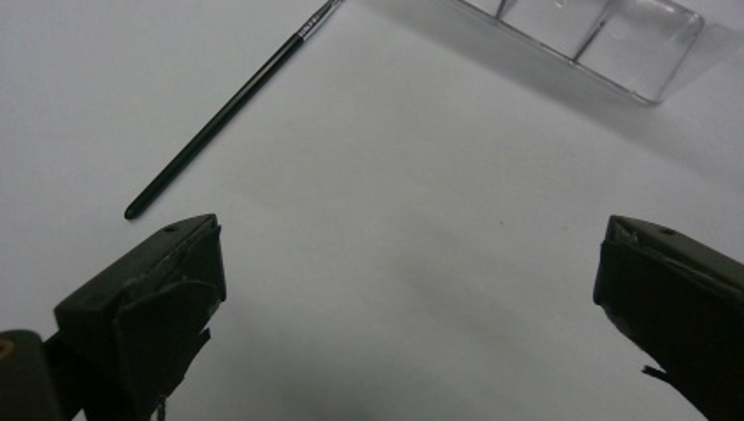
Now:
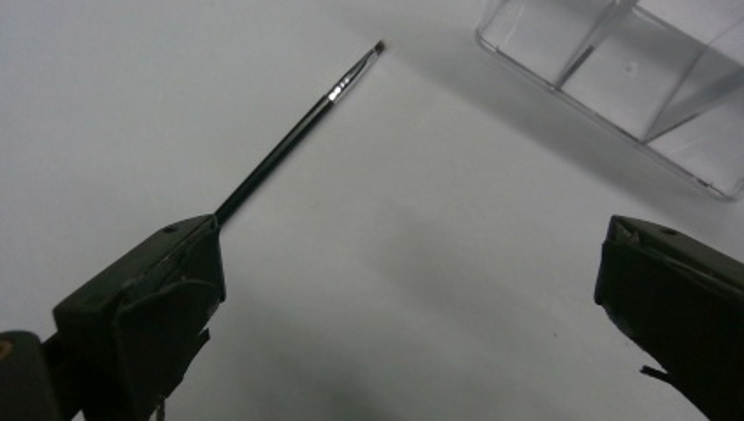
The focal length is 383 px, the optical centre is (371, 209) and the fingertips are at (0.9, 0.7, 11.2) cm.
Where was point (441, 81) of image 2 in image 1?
[397, 19]
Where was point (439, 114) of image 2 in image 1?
[395, 46]
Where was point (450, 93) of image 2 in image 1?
[404, 29]
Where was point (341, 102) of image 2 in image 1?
[309, 40]
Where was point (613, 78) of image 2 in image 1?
[546, 8]
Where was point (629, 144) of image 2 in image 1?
[561, 62]
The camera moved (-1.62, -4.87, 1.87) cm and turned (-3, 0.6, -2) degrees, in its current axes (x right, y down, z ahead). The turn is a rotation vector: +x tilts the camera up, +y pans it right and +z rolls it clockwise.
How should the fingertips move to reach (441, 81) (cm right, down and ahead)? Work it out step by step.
In image 1: (397, 19)
Lens distortion: small
Without the rotation = (397, 19) rotated by (3, -0.6, 2) degrees = (401, -6)
Shift in y = -6 - 81 = -87 px
Pixels from centre = -6 - 209 = -215 px
Depth = (focal length * move down - pixels from centre * move ahead) / shift = (383 * (-4.87) - (-215) * 1.87) / (-87) = (-1865.21 - (-402.05)) / (-87) = -1463.16 / (-87) = 16.8 cm
Right of the camera = (x - centre x) * depth / focal length = (441 - 371) * 16.8 / 383 = 3.1 cm
Down from the camera = (y - centre y) * depth / focal length = (81 - 209) * 16.8 / 383 = -5.6 cm
From the fingertips = (right, down, depth) - fingertips = (3.1, -5.6, 16.8) - (0.9, 0.7, 11.2) = (2.2, -6.3, 5.6) cm
If I closed now, would that point be between the fingertips? no
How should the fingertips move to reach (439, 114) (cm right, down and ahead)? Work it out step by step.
In image 1: (395, 46)
Lens distortion: small
Without the rotation = (395, 46) rotated by (3, -0.6, 2) degrees = (398, 23)
Shift in y = 23 - 114 = -91 px
Pixels from centre = 23 - 209 = -186 px
Depth = (focal length * move down - pixels from centre * move ahead) / shift = (383 * (-4.87) - (-186) * 1.87) / (-91) = (-1865.21 - (-347.82)) / (-91) = -1517.39 / (-91) = 16.7 cm
Right of the camera = (x - centre x) * depth / focal length = (439 - 371) * 16.7 / 383 = 3.0 cm
Down from the camera = (y - centre y) * depth / focal length = (114 - 209) * 16.7 / 383 = -4.1 cm
From the fingertips = (right, down, depth) - fingertips = (3.0, -4.1, 16.7) - (0.9, 0.7, 11.2) = (2.1, -4.8, 5.5) cm
If I closed now, would that point be between the fingertips? no
